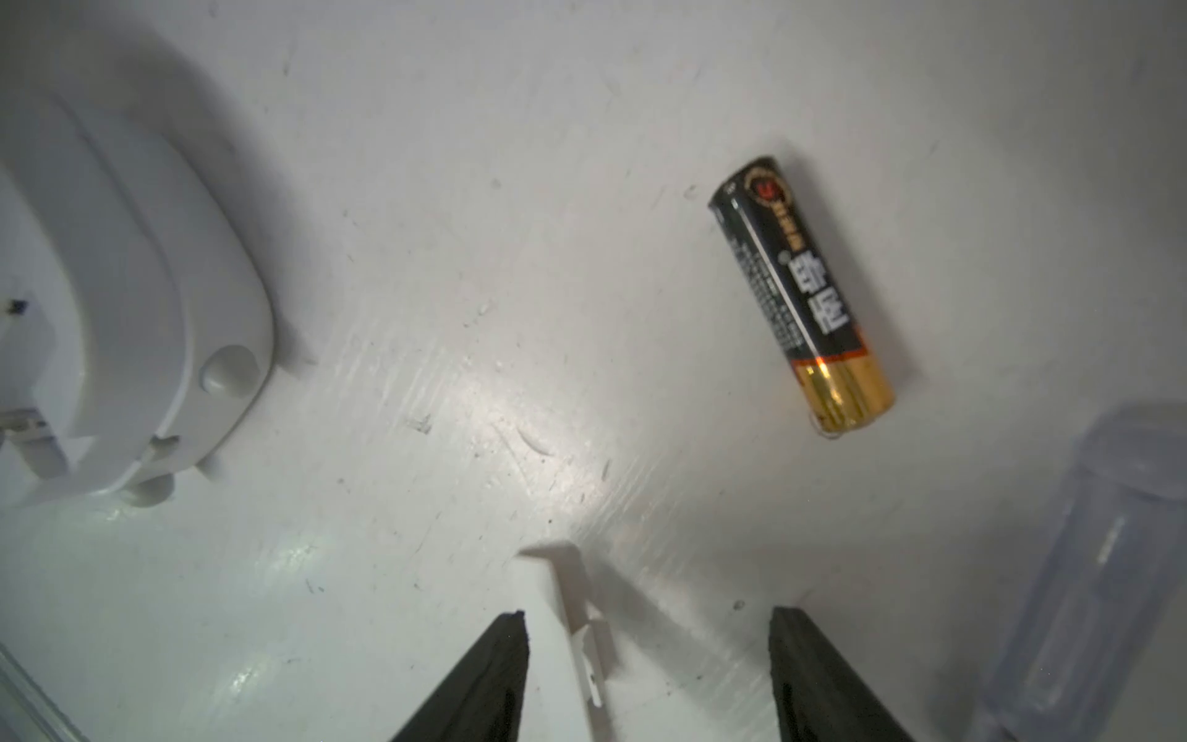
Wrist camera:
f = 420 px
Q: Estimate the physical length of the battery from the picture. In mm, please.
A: 50
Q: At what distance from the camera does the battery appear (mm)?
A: 77
